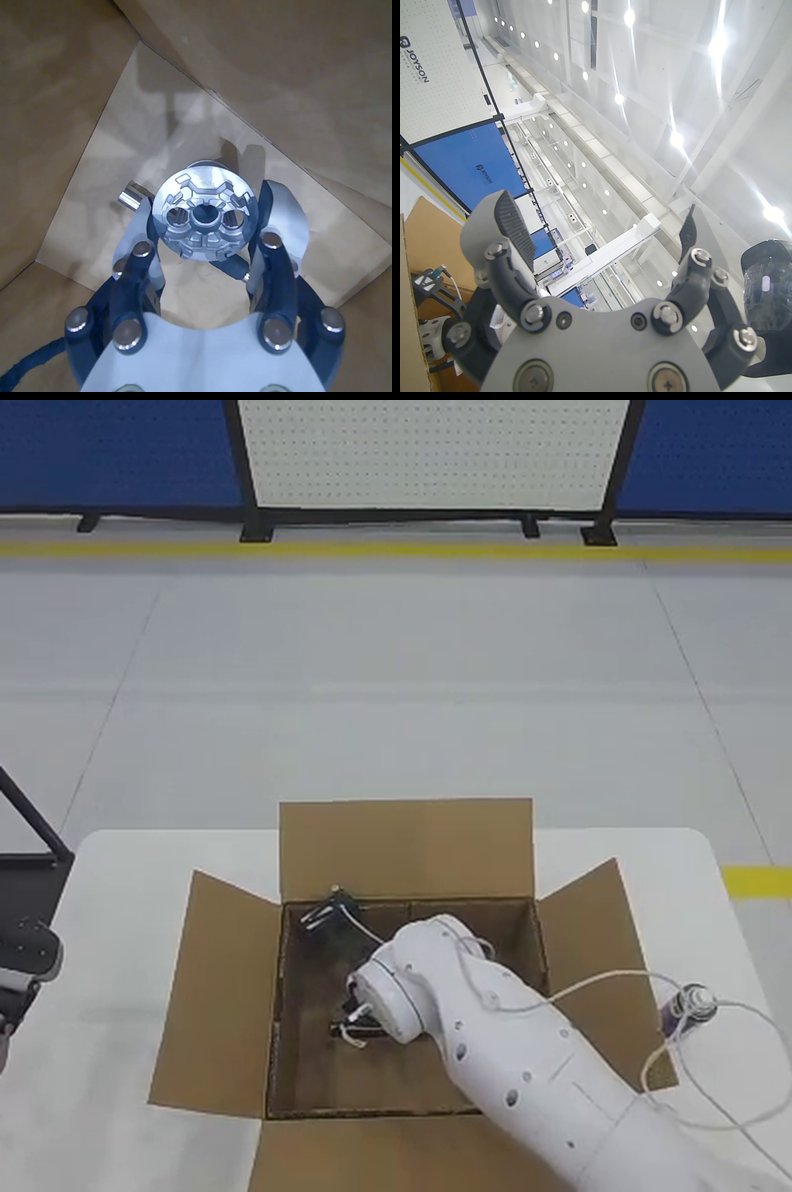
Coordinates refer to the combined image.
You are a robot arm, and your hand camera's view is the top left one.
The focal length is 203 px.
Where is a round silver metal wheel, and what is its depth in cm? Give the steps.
Pixel: (202, 199)
Opposite edges: (170, 177), (241, 248)
Apparent size = √((241 − 170)² + (248 − 177)²) = 100 px
Real size ≈ 5.4 cm
Distance from the camera = focal length × real size / apparent size = 203 × 5.4 / 100 = 11.0 cm
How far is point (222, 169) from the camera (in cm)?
10.1
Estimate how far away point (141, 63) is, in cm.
13.2
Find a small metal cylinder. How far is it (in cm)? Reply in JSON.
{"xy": [130, 196], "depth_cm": 15.3}
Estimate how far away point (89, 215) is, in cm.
17.9
